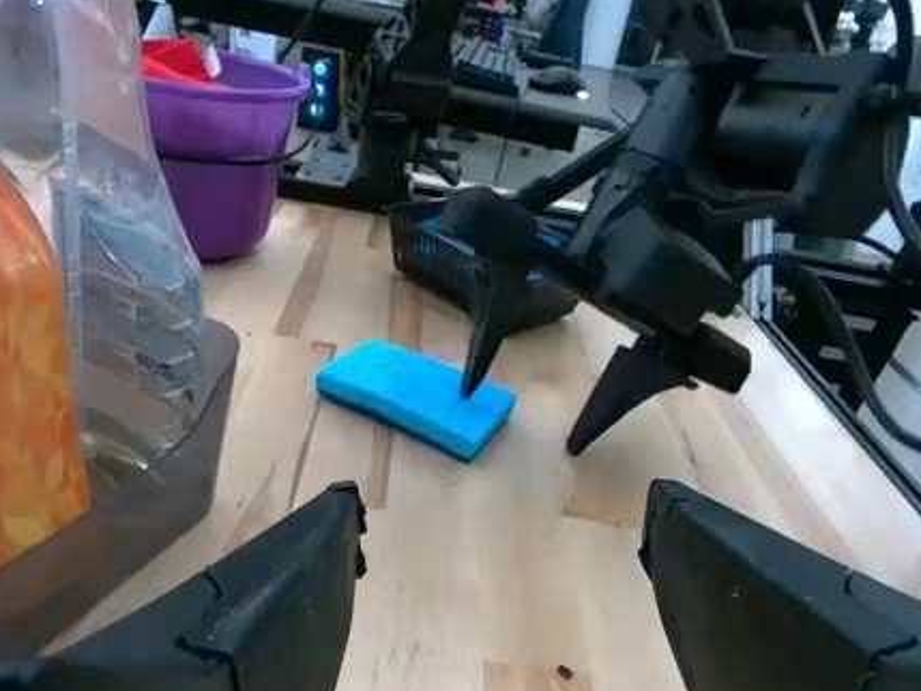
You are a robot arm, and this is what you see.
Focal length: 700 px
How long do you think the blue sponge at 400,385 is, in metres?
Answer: I'd say 0.11 m.
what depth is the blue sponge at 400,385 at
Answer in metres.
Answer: Estimated at 0.40 m.
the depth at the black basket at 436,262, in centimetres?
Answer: Maybe 54 cm.
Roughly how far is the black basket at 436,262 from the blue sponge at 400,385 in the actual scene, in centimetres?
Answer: Approximately 17 cm.
